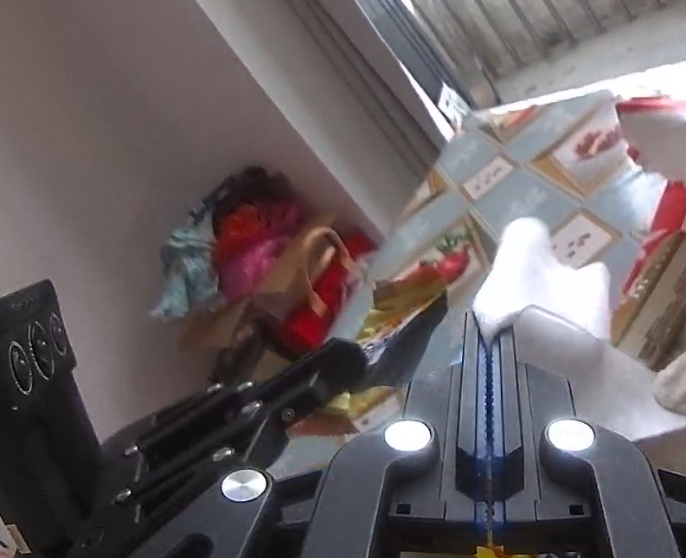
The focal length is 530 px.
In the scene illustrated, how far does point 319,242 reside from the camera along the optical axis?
1.301 meters

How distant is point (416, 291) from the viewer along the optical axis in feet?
1.762

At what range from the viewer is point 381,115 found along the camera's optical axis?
4.783ft

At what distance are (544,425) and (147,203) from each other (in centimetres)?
164.4

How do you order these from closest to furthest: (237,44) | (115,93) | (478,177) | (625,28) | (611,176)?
1. (611,176)
2. (478,177)
3. (237,44)
4. (115,93)
5. (625,28)

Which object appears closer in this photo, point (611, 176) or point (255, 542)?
point (255, 542)

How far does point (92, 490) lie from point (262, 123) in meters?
1.237

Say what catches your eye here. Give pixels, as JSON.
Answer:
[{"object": "white tissue", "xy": [531, 271]}]

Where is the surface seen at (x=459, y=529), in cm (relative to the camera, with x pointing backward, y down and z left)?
(-7.6, 3.9, -1.6)

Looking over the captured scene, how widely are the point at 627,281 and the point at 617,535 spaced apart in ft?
1.054

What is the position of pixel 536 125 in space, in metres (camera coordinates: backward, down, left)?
(-0.613, -0.192, -0.238)

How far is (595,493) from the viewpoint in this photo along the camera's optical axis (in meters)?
0.070

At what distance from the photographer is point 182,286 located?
52.66 inches

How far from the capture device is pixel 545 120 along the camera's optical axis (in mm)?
604

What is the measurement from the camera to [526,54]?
222.9 centimetres

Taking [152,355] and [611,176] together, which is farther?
[152,355]

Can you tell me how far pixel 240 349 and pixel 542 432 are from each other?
4.316 feet

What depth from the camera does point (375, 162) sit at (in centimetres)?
145.2
